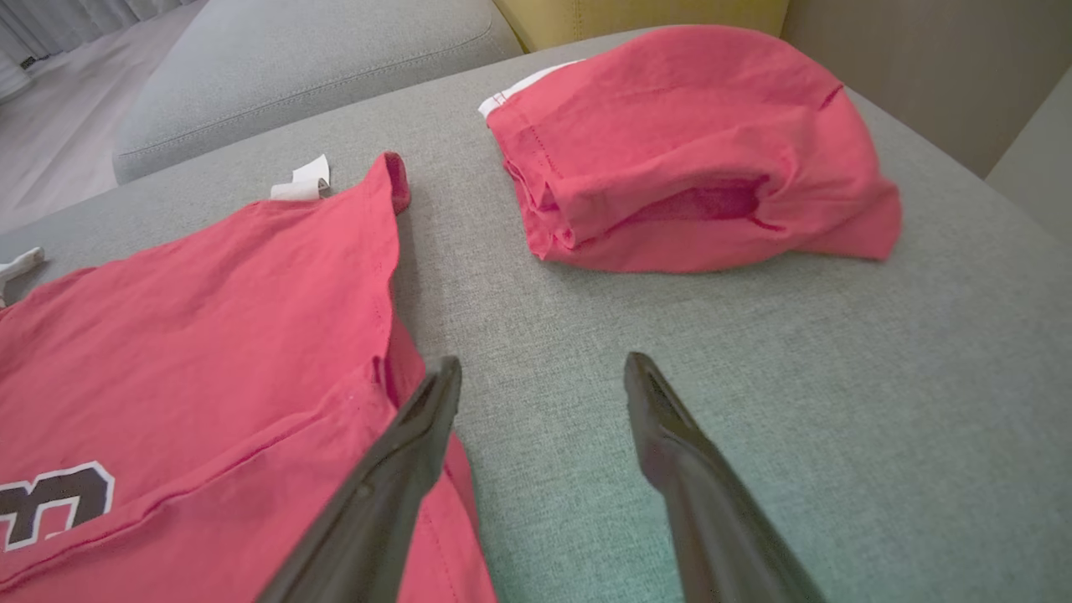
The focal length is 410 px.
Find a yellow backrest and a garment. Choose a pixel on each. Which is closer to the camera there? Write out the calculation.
Yellow backrest: at (548, 22), depth ≈ 48.7 cm
Garment: at (690, 160), depth ≈ 15.1 cm
Depths: 15.1 < 48.7
Closer to the camera: garment
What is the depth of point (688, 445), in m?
0.076
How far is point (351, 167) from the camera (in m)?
0.261
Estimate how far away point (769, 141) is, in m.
0.160
